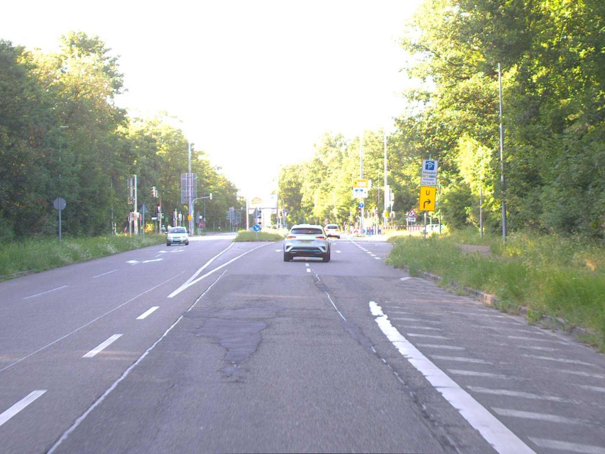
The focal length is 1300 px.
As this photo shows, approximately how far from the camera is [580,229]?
4501 centimetres

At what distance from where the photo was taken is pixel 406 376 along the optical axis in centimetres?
1361

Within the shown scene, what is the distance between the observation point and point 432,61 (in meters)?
69.1

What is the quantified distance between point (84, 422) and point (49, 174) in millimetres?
68336

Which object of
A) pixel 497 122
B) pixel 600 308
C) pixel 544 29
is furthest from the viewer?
pixel 497 122

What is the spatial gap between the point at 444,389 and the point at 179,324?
854 centimetres

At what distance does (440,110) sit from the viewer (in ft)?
226

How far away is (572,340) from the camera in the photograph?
18.6 m

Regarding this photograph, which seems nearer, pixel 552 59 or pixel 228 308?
pixel 228 308

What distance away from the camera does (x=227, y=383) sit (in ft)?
42.0

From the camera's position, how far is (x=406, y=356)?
15644mm

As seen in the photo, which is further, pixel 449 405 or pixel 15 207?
pixel 15 207

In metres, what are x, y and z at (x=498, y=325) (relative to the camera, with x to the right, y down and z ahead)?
(3.14, 1.57, 20.67)

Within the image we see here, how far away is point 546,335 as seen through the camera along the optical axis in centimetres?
1919

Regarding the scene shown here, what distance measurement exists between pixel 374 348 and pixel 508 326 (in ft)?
15.6

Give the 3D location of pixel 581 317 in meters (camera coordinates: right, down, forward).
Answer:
(4.15, 1.35, 19.25)

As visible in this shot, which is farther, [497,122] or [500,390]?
[497,122]

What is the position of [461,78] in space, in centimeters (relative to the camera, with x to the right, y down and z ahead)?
(824, -765, 6698)

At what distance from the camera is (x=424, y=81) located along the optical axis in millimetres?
69681

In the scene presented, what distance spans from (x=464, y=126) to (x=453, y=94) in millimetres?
2937

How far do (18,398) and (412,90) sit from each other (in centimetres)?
5831

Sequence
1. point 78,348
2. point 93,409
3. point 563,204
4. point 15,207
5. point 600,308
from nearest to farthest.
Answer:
point 93,409, point 78,348, point 600,308, point 563,204, point 15,207

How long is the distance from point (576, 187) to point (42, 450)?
121 feet
